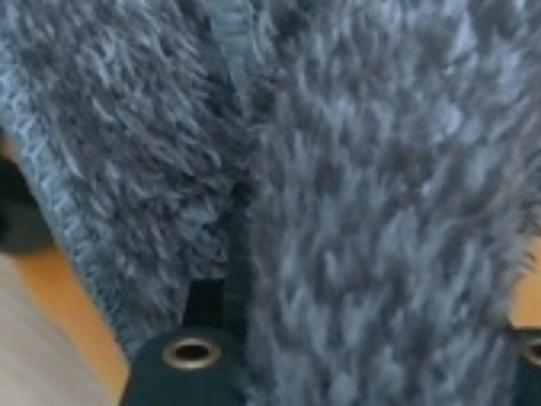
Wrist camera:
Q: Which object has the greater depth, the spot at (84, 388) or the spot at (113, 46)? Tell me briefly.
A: the spot at (84, 388)
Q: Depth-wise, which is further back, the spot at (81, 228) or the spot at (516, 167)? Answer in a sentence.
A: The spot at (81, 228) is more distant.
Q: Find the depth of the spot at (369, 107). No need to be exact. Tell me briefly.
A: About 72 mm from the camera.
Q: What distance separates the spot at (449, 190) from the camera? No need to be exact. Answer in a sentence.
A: The spot at (449, 190) sits about 69 mm away.
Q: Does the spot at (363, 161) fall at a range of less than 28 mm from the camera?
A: no
